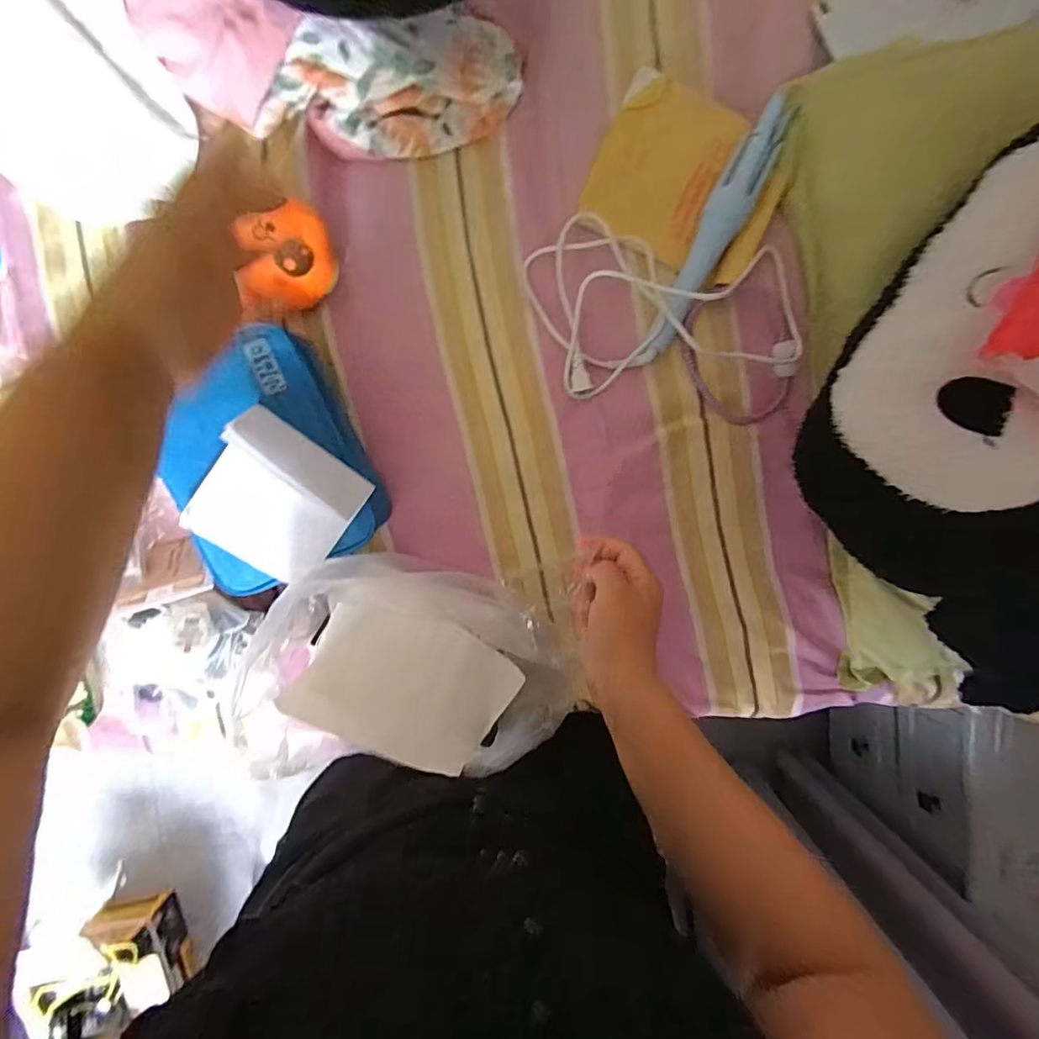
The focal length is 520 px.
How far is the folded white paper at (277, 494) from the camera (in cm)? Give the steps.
Opposite edges: (223, 430), (353, 520)
Physical span across the line of sight ≈ 16.9 cm
Apparent span = √((353 − 223)² + (520 − 430)²) = 158 px
Depth = focal length × physical span ÷ apparent span = 520 × 16.9 ÷ 158 = 55.6 cm
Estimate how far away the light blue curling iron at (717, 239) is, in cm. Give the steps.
Opposite edges: (784, 92), (647, 363)
Physical span across the line of sight ≈ 35.6 cm
Apparent span = √((784 − 647)² + (363 − 92)²) = 304 px
Depth = focal length × physical span ÷ apparent span = 520 × 35.6 ÷ 304 = 60.9 cm
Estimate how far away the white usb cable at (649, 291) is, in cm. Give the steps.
Opposite edges: (528, 303), (793, 303)
Physical span across the line of sight ≈ 31.7 cm
Apparent span = 793 − 528 = 265 px
Depth = focal length × physical span ÷ apparent span = 520 × 31.7 ÷ 265 = 62.2 cm
